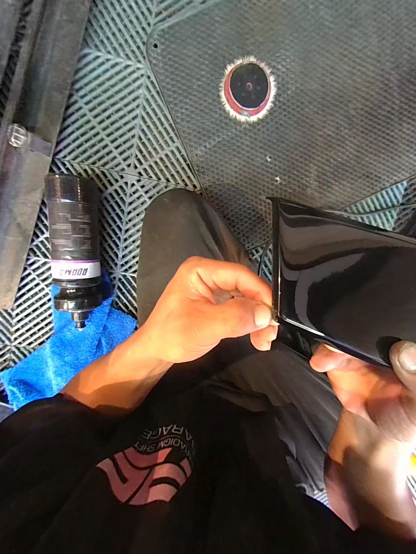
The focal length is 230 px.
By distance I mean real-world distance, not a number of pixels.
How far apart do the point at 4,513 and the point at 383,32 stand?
83.9 cm

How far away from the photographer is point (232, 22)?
0.416 metres

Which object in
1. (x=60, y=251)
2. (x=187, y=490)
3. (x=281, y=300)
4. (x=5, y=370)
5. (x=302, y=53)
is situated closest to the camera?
(x=281, y=300)

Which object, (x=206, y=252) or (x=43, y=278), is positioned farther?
(x=43, y=278)

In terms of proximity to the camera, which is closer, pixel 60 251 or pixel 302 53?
pixel 60 251

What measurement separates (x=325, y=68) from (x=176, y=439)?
677 millimetres

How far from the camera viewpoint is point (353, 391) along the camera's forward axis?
214 mm

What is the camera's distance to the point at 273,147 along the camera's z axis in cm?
46.3

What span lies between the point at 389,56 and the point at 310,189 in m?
0.293

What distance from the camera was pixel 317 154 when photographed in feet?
1.561

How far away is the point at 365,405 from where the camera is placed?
0.679ft

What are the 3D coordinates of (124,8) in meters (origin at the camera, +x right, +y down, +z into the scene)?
(-0.152, -0.486, 0.411)

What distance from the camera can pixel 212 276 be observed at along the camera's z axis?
0.173 metres

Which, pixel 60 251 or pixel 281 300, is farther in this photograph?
pixel 60 251

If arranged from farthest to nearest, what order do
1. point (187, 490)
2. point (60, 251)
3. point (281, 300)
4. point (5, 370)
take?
point (5, 370) > point (60, 251) > point (187, 490) > point (281, 300)

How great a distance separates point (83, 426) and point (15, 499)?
0.235ft

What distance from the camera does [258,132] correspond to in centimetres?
45.4

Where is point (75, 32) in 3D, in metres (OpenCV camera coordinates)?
(-0.236, -0.436, 0.405)

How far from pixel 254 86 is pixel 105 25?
29.1 centimetres

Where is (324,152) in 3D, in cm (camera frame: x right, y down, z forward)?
(24.4, -26.2, 47.7)

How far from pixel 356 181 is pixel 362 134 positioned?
94 mm

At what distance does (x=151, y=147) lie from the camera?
451 millimetres

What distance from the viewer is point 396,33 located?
0.444m
